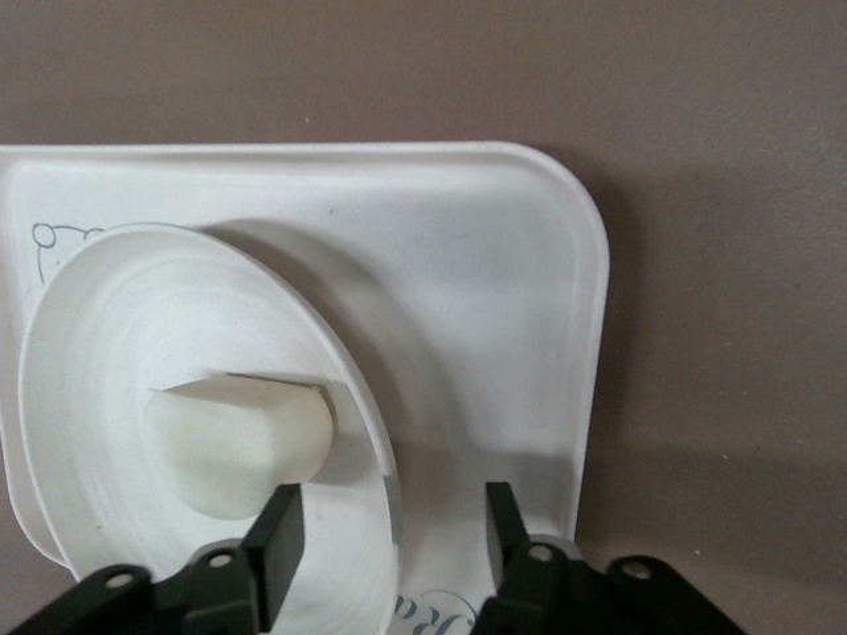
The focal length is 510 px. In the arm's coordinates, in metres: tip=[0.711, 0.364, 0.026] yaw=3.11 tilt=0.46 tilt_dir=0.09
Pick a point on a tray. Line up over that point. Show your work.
Tray: at (530, 304)
Spot straight below the gripper: (425, 474)
Offset right in the picture ≈ 0.038 m
Offset up in the picture ≈ 0.064 m
Picture right, in the arm's axes = (cos(yaw), sin(yaw)) = (cos(3.11), sin(3.11)) = (-1.000, 0.032)
Picture up, in the arm's axes = (-sin(yaw), cos(yaw)) = (-0.032, -1.000)
Move = offset right × picture right + offset up × picture up = 0.038 × (-1.000, 0.032) + 0.064 × (-0.032, -1.000) = (-0.040, -0.063) m
Goal = tip + move = (0.711, 0.364) + (-0.040, -0.063) = (0.671, 0.301) m
Distance to move = √((-0.040)² + (-0.063)²) = 0.075 m
Lined up already (within 0.02 m)? 0.075 ≥ 0.02, so no
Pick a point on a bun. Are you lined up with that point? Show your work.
Bun: at (238, 443)
Spot straight below the gripper: (425, 474)
Offset right in the picture ≈ -0.045 m
Offset up in the picture ≈ 0.021 m
Picture right, in the arm's axes = (cos(yaw), sin(yaw)) = (cos(3.11), sin(3.11)) = (-1.000, 0.032)
Picture up, in the arm's axes = (-sin(yaw), cos(yaw)) = (-0.032, -1.000)
Move = offset right × picture right + offset up × picture up = -0.045 × (-1.000, 0.032) + 0.021 × (-0.032, -1.000) = (0.044, -0.022) m
Goal = tip + move = (0.711, 0.364) + (0.044, -0.022) = (0.755, 0.342) m
Distance to move = √(0.044² + (-0.022)²) = 0.049 m
Lined up (within 0.02 m)? 0.049 ≥ 0.02, so no
